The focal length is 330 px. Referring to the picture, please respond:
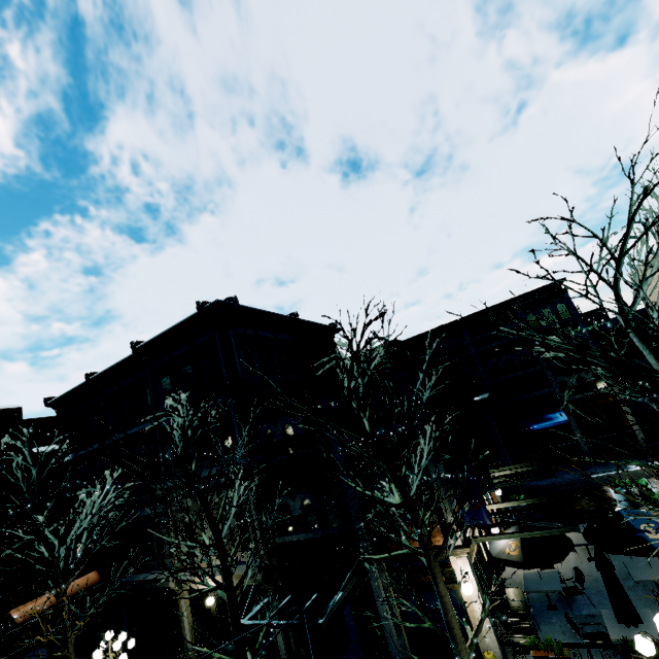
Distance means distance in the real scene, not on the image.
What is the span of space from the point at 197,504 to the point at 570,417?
23.2 m

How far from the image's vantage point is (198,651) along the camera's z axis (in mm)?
13719

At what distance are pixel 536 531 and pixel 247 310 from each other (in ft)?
44.7

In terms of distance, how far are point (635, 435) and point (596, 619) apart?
15.2 meters

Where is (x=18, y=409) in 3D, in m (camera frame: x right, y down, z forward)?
(-22.50, 5.76, 23.80)

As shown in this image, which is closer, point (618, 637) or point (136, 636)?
point (618, 637)

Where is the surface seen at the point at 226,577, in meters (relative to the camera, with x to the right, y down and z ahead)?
(-2.77, 6.62, 8.80)

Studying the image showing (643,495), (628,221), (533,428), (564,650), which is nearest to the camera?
(628,221)

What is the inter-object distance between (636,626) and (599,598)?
3121 mm

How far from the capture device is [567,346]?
5727 mm

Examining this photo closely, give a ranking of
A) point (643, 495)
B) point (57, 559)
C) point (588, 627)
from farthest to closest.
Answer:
point (643, 495) > point (57, 559) > point (588, 627)

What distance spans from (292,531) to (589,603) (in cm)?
1013

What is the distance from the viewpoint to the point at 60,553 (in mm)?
12953

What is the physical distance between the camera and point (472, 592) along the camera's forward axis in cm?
886

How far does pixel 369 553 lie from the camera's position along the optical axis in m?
10.8

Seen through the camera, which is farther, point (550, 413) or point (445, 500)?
point (550, 413)

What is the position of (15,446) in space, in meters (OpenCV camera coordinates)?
(-21.84, 8.14, 22.95)

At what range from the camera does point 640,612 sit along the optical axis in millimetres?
8750

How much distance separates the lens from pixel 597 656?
29.1 ft

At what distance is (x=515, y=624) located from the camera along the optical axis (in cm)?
996

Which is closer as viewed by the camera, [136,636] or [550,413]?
[136,636]

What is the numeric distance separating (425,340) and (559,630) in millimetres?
19041

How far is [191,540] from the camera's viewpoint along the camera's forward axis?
791 centimetres
